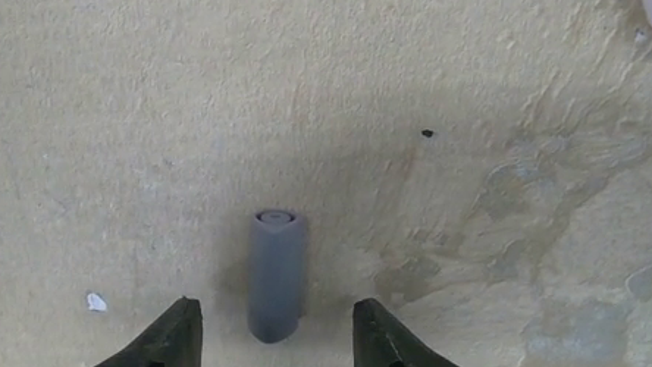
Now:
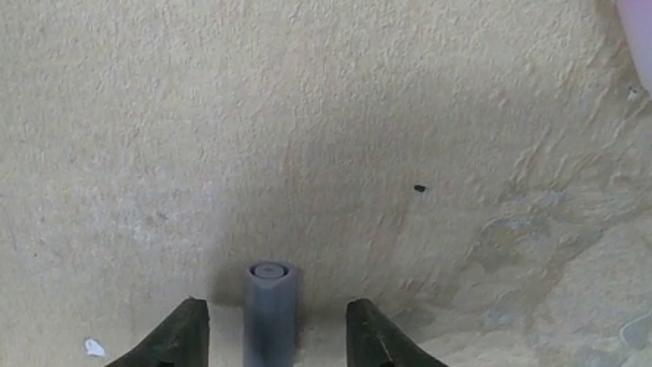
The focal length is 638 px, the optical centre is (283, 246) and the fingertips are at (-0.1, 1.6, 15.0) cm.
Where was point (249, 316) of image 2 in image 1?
[255, 263]
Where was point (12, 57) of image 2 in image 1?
out of view
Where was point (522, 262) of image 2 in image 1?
[528, 210]
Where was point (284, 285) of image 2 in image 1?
[290, 231]
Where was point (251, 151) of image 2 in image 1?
[259, 95]
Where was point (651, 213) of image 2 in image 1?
out of view
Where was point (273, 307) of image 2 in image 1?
[279, 254]
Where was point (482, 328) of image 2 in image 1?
[488, 279]
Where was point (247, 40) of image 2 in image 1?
out of view
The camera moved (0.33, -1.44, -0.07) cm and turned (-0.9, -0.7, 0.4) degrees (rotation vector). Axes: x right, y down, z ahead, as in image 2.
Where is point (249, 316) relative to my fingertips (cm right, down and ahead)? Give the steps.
Match in image 1: (255, 263)
Lens distortion: small
Without the rotation = (255, 263) rotated by (0.9, 0.7, -0.4) degrees = (263, 253)
Parallax in y = 253 - 316 = -63 px
Pixels from centre = 253 - 246 = 7 px
Depth = (focal length * move down - pixels from centre * move ahead) / parallax = (638 * (-1.44) - 7 * (-0.07)) / (-63) = (-918.72 - (-0.49)) / (-63) = -918.23 / (-63) = 14.6 cm
Right of the camera = (x - centre x) * depth / focal length = (249 - 283) * 14.6 / 638 = -0.8 cm
Down from the camera = (y - centre y) * depth / focal length = (316 - 246) * 14.6 / 638 = 1.6 cm
From the fingertips = (right, down, depth) - fingertips = (-0.8, 1.6, 14.6) - (-0.1, 1.6, 15.0) = (-0.7, 0.0, -0.4) cm
Would the fingertips close on that exact spot? yes
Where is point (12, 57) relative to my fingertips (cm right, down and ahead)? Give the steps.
Match in image 1: out of view, so can't triangulate
Depth by eye: about 13.8 cm
Right of the camera = (x - centre x) * depth / focal length = (12 - 283) * 13.8 / 638 = -5.9 cm
Down from the camera = (y - centre y) * depth / focal length = (57 - 246) * 13.8 / 638 = -4.1 cm
From the fingertips = (right, down, depth) - fingertips = (-5.9, -4.1, 13.8) - (-0.1, 1.6, 15.0) = (-5.8, -5.7, -1.2) cm
Would the fingertips close on that exact spot? no
